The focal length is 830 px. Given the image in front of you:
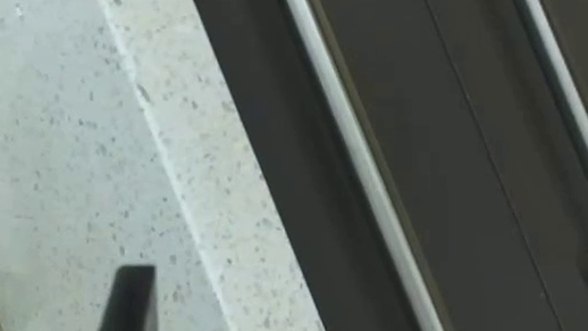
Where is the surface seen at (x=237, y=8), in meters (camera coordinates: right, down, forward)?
(-0.022, -0.061, 0.327)

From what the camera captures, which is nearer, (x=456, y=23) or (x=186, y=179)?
(x=186, y=179)

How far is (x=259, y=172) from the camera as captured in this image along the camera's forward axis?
30.0cm

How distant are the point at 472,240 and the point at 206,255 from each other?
6.31 inches

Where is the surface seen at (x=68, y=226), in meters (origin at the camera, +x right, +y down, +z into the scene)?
(-0.094, 0.026, 0.339)

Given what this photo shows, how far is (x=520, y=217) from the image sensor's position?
420 mm

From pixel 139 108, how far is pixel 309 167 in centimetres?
7.8

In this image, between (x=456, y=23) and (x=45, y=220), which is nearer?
(x=45, y=220)

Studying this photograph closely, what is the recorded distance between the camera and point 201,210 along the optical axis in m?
0.279

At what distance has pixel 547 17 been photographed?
1.448 ft

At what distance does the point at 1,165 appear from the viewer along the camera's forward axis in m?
0.369

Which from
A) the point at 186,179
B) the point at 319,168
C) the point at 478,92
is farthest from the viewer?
the point at 478,92

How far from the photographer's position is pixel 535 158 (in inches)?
17.37

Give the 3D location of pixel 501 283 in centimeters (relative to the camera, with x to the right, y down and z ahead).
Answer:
(9.5, 5.5, 39.6)

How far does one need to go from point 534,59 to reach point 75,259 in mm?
270

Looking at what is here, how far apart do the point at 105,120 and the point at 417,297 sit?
13.5 centimetres

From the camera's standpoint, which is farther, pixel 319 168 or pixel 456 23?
pixel 456 23

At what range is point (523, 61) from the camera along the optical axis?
460mm

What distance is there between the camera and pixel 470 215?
39.7 cm

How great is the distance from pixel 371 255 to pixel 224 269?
7.1 cm

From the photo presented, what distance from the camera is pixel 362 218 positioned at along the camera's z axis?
12.90 inches

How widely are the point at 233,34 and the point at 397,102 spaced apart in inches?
3.82

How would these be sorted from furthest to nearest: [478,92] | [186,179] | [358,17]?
[478,92] → [358,17] → [186,179]
